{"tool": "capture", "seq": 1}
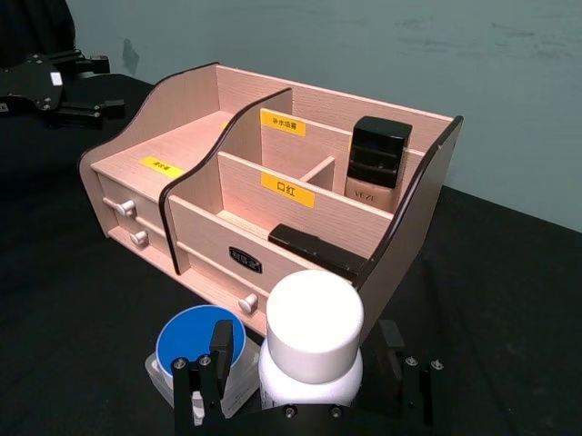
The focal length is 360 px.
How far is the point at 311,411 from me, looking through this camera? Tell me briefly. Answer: It's 4.0 in away.
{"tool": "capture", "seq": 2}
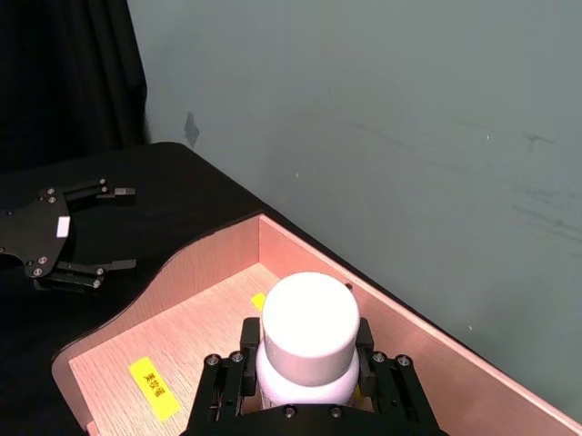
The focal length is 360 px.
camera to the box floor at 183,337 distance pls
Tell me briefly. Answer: The depth is 10.7 in.
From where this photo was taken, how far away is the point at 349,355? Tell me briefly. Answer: Looks like 4.9 in.
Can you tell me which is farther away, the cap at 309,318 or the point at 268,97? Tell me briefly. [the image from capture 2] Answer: The point at 268,97 sits farther back.
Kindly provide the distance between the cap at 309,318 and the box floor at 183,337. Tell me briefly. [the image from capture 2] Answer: Estimated: 7.1 in.
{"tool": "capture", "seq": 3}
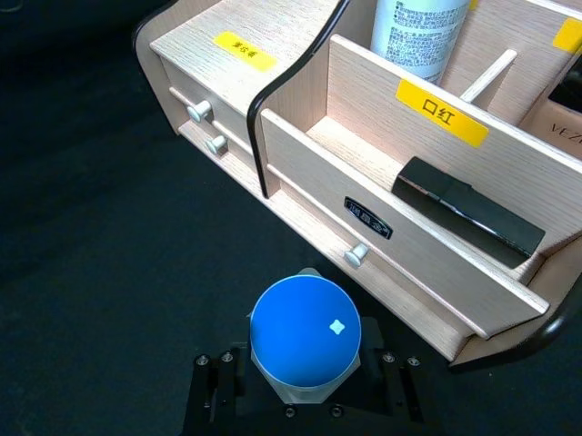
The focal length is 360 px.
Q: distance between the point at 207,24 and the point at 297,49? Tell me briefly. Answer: Around 2.7 in.
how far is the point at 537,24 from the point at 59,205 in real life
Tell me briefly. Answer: Straight line: 13.1 in.
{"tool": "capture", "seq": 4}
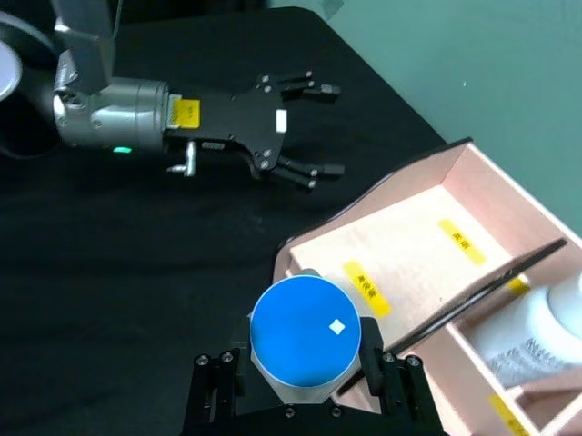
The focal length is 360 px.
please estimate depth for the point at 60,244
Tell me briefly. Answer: It's roughly 14.3 in from the lens.
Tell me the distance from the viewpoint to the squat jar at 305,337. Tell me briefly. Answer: Looks like 6.0 in.
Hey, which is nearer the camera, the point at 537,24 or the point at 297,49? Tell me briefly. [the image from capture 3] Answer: That's the point at 537,24.
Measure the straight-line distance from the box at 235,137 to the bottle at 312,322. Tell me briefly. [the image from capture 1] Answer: roughly 9.0 in
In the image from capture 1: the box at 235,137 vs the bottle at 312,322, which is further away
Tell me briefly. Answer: That would be the box.
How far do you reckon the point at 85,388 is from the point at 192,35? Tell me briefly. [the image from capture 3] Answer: It's about 9.3 in.
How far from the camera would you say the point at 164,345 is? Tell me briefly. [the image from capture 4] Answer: The point at 164,345 sits about 12.5 in away.
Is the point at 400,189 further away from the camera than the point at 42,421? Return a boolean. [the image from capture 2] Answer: true
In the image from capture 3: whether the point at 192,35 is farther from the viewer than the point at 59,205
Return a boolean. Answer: false
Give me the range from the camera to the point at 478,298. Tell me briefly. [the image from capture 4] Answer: 9.3 in, roughly.
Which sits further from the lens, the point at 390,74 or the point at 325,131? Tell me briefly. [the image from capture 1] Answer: My answer is the point at 390,74.
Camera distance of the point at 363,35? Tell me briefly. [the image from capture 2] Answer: That's 14.3 in.
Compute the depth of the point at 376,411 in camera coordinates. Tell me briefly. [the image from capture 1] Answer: Depth: 9.4 in.
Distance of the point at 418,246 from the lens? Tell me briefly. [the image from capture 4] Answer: I'd say 12.0 in.
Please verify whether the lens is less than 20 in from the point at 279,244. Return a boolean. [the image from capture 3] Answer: true
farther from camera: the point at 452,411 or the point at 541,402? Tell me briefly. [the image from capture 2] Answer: I think the point at 452,411.
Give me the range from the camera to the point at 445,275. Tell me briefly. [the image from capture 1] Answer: About 13.1 in.
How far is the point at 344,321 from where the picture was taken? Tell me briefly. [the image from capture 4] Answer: 6.1 in or so.
